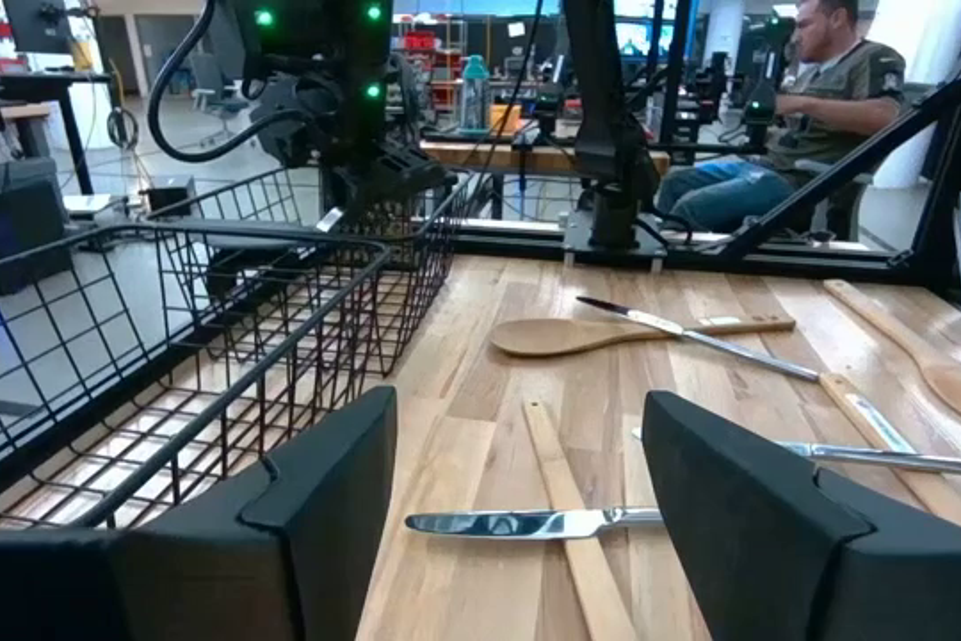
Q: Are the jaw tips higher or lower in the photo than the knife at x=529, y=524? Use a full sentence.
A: In the photo, the jaw tips appear higher than the knife at x=529, y=524.
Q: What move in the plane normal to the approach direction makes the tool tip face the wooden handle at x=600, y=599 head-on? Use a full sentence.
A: Relative to where the gripper currently aims, the wooden handle at x=600, y=599 lies 2.0 inches to the right and 6.2 inches down.
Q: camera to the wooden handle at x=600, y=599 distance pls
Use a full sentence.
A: From where the picture was taken, the wooden handle at x=600, y=599 is about 10.7 inches away.
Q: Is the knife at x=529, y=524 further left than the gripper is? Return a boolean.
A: false
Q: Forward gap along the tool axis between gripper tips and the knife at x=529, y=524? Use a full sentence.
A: The forward offset of the knife at x=529, y=524 from the gripper's fingertips along the gripper's axis is 6.3 inches.
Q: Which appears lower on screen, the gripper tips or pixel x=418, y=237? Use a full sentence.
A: The gripper tips are lower in the picture.
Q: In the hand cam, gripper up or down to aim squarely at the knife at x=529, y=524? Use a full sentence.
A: In the camera picture, the jaws need to travel toward the knife at x=529, y=524 by going down.
